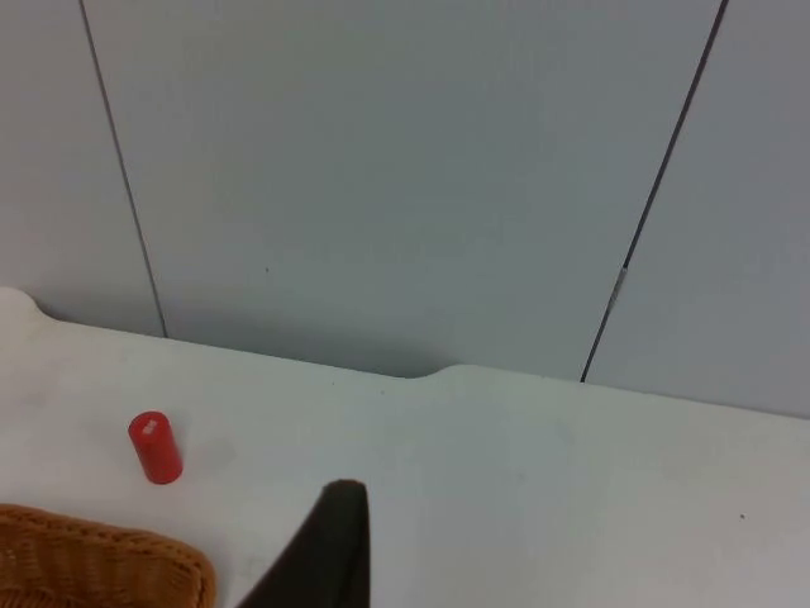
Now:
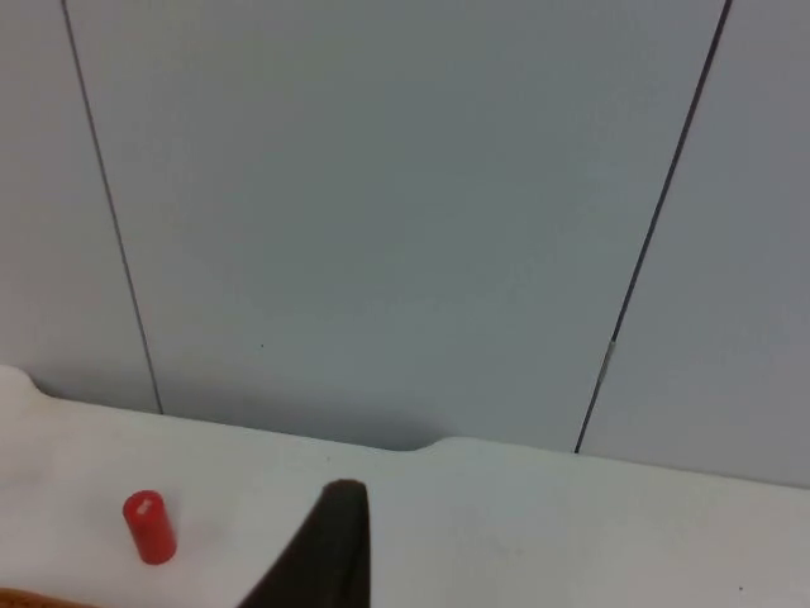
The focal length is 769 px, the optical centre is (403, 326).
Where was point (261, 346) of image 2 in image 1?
[266, 270]
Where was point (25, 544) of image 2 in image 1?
[31, 462]
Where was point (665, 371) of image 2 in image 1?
[676, 300]
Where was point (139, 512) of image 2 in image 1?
[145, 432]
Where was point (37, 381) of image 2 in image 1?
[39, 302]
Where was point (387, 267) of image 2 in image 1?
[396, 189]
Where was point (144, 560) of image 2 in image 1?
[150, 479]
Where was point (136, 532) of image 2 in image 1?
[141, 451]
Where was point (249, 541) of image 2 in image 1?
[255, 463]
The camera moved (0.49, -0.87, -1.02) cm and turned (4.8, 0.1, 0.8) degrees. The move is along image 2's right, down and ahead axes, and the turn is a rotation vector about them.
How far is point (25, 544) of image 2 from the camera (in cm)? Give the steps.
Match in image 1: (31, 462)
Lens distortion: small
Without the rotation = (31, 462) rotated by (-4.8, -0.1, -0.8) degrees = (25, 535)
Disparity in y = 535 - 544 = -9 px, too small to triangulate
Depth ≈ 62.2 cm
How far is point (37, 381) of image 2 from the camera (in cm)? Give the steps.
Match in image 1: (39, 302)
Lens distortion: small
Without the rotation = (39, 302) rotated by (-4.8, -0.1, -0.8) degrees = (37, 372)
Disparity in y = 372 - 381 = -9 px, too small to triangulate
Depth ≈ 77.4 cm
